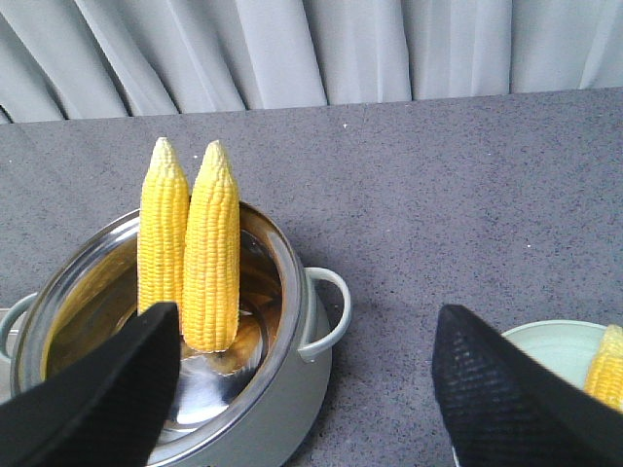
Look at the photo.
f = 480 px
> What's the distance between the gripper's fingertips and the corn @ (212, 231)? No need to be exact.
Estimated at 29 centimeters.
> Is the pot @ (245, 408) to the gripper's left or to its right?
Hmm, left.
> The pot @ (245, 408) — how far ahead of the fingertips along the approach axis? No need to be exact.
Close to 15 centimeters.
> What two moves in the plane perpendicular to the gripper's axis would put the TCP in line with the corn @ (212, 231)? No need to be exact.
Move the gripper 8 centimeters left and 8 centimeters down.
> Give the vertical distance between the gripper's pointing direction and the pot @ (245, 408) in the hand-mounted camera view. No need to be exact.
16 centimeters down in the tool frame.
